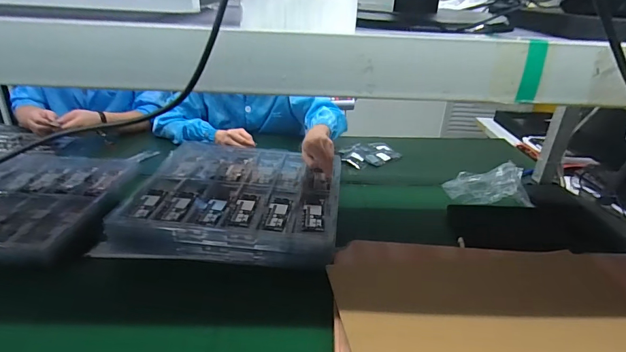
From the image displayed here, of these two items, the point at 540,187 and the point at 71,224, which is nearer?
the point at 71,224

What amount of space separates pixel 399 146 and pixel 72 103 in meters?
1.174

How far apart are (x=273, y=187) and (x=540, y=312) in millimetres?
577

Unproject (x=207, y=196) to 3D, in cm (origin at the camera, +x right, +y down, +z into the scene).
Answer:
(-23.1, 4.5, 85.0)

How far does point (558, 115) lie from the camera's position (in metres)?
1.034

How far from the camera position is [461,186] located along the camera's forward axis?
103.7 centimetres

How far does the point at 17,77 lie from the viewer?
1.145ft

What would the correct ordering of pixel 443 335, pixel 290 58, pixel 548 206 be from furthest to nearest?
pixel 548 206
pixel 443 335
pixel 290 58

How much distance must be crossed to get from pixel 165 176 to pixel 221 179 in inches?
5.30

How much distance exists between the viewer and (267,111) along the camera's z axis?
53.48 inches

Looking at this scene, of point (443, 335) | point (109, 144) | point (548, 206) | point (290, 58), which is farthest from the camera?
point (109, 144)

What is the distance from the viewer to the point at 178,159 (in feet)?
3.325

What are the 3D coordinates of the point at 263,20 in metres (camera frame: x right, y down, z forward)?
(-0.041, -0.130, 0.325)

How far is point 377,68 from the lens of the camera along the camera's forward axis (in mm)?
316

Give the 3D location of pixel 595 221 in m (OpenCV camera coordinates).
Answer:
(0.679, 0.109, 0.939)

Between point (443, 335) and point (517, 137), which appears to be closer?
point (443, 335)

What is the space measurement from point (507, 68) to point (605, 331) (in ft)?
1.699

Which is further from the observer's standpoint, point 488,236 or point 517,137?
point 517,137

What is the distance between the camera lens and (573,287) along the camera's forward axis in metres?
0.688

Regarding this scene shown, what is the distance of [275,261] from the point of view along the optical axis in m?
0.721

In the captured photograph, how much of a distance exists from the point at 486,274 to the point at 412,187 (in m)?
0.355

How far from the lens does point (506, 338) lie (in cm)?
57.1

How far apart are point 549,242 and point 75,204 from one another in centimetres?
115.8
